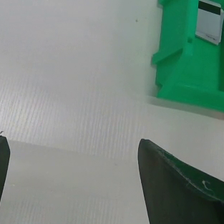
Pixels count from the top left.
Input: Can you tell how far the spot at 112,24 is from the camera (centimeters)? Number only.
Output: 36.8
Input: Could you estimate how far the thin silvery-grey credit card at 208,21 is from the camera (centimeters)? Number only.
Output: 41.5
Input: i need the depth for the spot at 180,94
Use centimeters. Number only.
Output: 35.2
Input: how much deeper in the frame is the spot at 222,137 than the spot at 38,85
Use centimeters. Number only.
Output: 8.7
